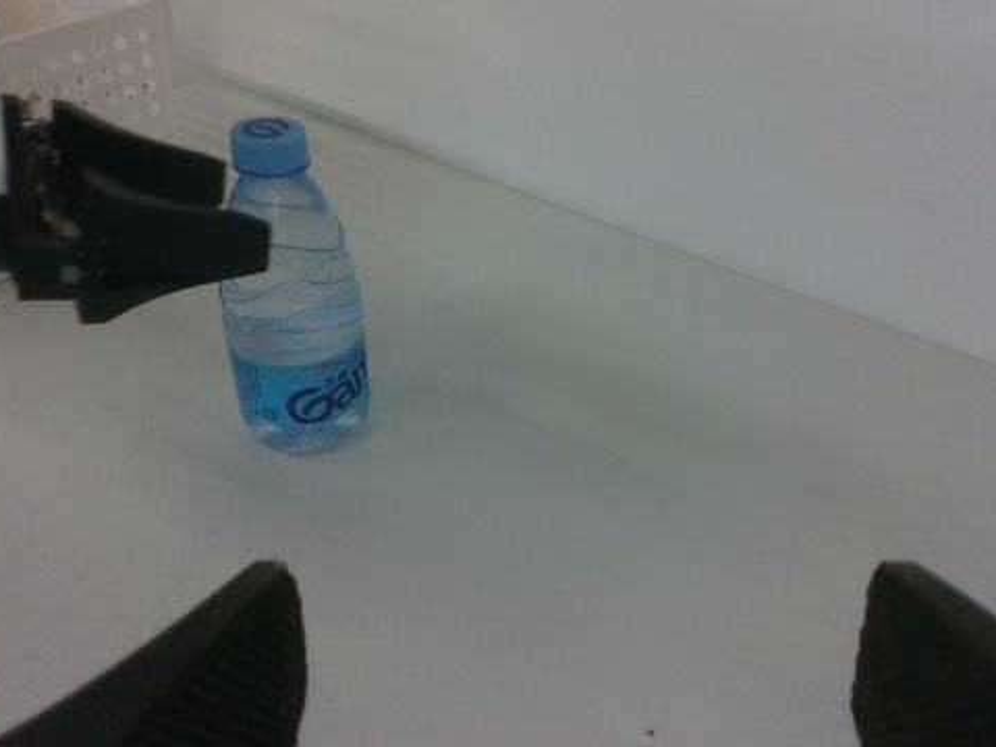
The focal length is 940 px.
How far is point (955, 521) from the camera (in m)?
0.488
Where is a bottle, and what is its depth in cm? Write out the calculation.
Pixel: (291, 303)
Opposite edges: (268, 116), (309, 452)
Size in the image = √((309 - 268)² + (452 - 116)²) = 338 px
True size ≈ 16.6 cm
Depth = focal length × true size / size in the image = 940 × 16.6 / 338 = 46.2 cm
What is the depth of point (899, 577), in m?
0.108
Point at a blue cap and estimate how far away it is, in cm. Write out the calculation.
Pixel: (268, 137)
Opposite edges: (231, 146), (306, 146)
Size in the image = 306 - 231 = 75 px
True size ≈ 3.0 cm
Depth = focal length × true size / size in the image = 940 × 3.0 / 75 = 37.6 cm
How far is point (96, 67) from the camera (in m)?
0.572
